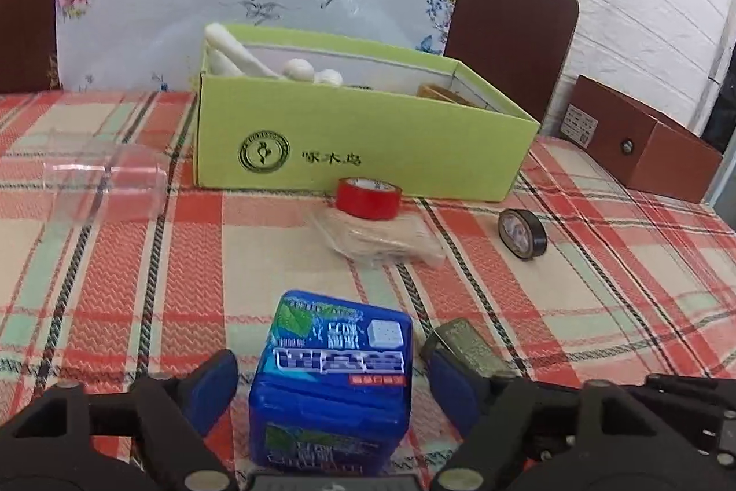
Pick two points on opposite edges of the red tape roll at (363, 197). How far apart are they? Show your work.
Real size ≈ 4.6 cm
Edge pixels: (336, 193), (400, 204)
Size in the image = √((400 - 336)² + (204 - 193)²) = 65 px
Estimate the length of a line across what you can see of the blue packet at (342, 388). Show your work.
Real size ≈ 4.9 cm
Edge pixels: (256, 373), (409, 400)
Size in the image = √((409 - 256)² + (400 - 373)²) = 155 px
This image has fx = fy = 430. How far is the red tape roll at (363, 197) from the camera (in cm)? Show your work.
Depth = focal length · real size / size in the image = 430 · 4.6 / 65 = 30.4 cm
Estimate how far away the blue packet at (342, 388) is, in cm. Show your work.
Depth = focal length · real size / size in the image = 430 · 4.9 / 155 = 13.6 cm
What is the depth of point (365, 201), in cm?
29.0
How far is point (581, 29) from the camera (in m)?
0.526
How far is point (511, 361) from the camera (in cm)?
22.8
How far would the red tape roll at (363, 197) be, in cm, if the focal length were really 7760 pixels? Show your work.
Depth = focal length · real size / size in the image = 7760 · 4.6 / 65 = 549.2 cm
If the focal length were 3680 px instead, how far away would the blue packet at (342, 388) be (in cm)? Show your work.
Depth = focal length · real size / size in the image = 3680 · 4.9 / 155 = 116.3 cm
